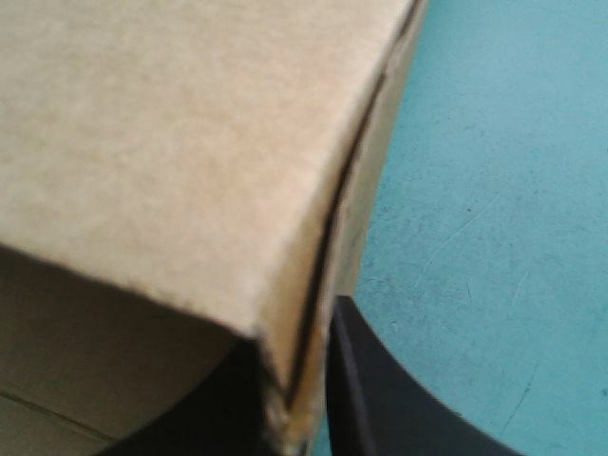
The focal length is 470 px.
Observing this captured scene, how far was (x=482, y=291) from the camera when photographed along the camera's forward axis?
0.261 meters

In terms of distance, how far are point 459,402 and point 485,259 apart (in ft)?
0.276

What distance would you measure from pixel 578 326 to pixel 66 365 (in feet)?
0.842

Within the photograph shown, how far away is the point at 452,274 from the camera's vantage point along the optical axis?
26.6 centimetres

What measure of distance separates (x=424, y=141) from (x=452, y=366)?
0.505 ft

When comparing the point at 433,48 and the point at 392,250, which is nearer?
the point at 392,250

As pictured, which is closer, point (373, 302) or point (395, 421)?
point (395, 421)

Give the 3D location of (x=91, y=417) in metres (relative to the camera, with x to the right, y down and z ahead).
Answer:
(-0.092, 0.093, 0.208)

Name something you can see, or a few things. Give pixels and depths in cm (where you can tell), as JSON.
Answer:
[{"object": "box", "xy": [171, 143]}, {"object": "teal-green worktop", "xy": [494, 189], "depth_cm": 30.3}]

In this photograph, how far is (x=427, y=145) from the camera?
322 millimetres

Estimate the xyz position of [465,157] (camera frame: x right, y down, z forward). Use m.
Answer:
(0.110, -0.033, 0.318)

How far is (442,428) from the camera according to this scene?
6.6 centimetres

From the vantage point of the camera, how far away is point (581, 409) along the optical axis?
22.6 centimetres

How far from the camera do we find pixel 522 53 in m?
0.387

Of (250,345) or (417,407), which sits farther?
(250,345)

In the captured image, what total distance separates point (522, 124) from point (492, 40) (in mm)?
98

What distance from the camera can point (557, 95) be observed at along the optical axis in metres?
0.359

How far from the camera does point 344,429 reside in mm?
84
